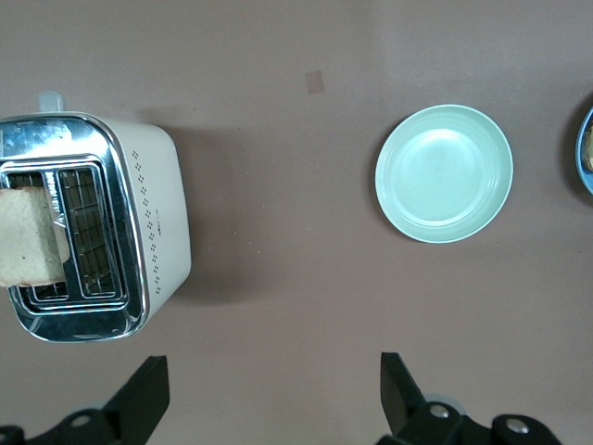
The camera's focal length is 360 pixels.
How far from the camera would you say the surface at (20, 44) is? Tell me briefly. The z-distance from the camera to the surface at (20, 44) is 50.4 centimeters.
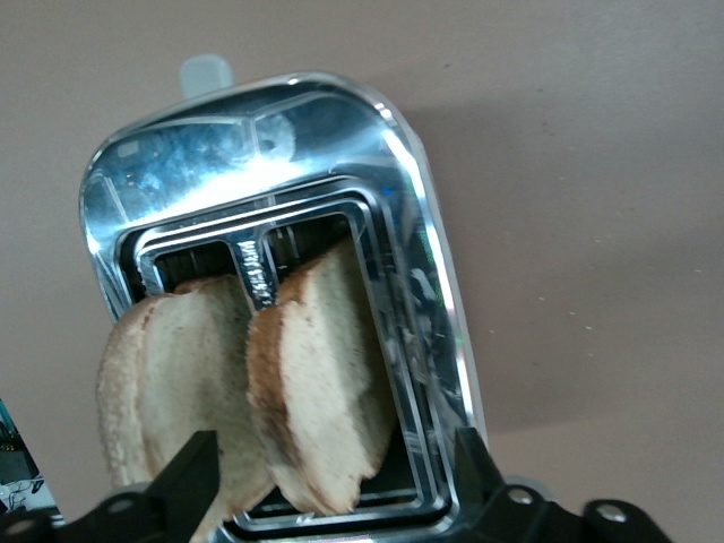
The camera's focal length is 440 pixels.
How far from the camera would you say the surface at (333, 225) is? Tell me briefly. The z-distance from the camera to the surface at (333, 225) is 18.1 centimeters.
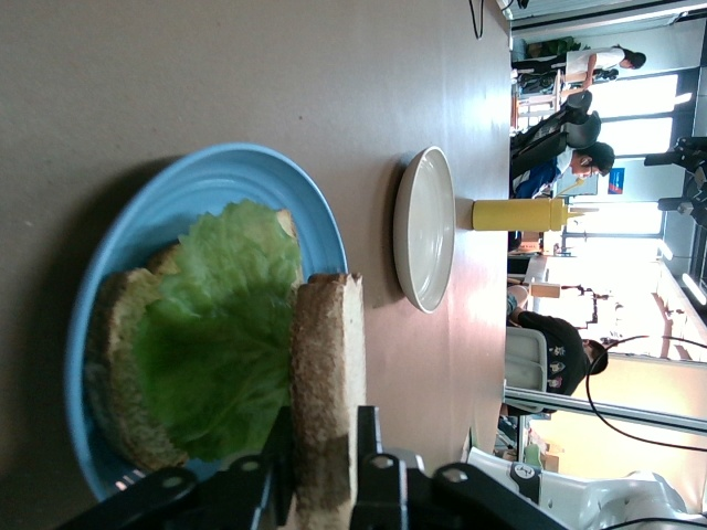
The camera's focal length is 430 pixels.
How far from the camera would you say the surface at (145, 485) is? Tell me briefly. The z-distance from the camera to the surface at (145, 485) is 10.8 centimeters.
